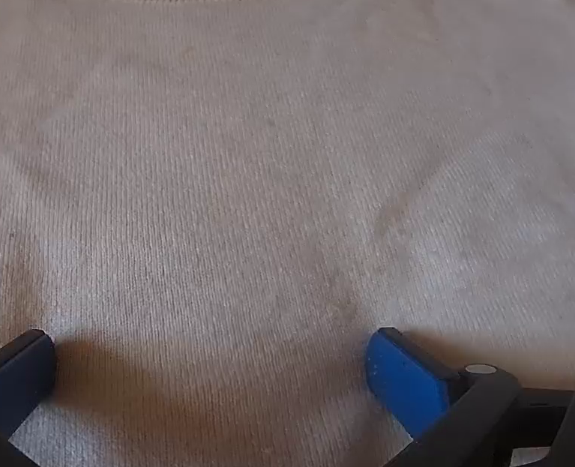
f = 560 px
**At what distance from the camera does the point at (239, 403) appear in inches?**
4.9 in.

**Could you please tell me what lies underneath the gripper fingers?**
A ribbed fabric

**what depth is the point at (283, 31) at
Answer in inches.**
8.2 in.

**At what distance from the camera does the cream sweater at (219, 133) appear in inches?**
7.0 in.

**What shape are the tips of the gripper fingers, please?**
Rounded

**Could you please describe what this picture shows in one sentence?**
A close-up view of a beige or greyish ribbed fabric filling the frame, with dark, blue-tinted gripper fingers at the lower left and lower right edges.

